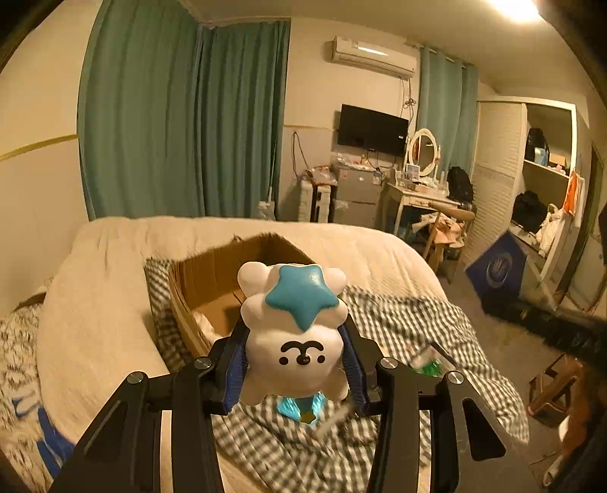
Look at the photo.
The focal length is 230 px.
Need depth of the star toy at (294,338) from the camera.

3.4 in

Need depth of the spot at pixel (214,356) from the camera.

3.2 in

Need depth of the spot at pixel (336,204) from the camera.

80.4 in

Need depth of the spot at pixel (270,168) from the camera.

90.9 in

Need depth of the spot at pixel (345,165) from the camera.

79.0 in

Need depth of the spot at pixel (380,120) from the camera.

76.8 in

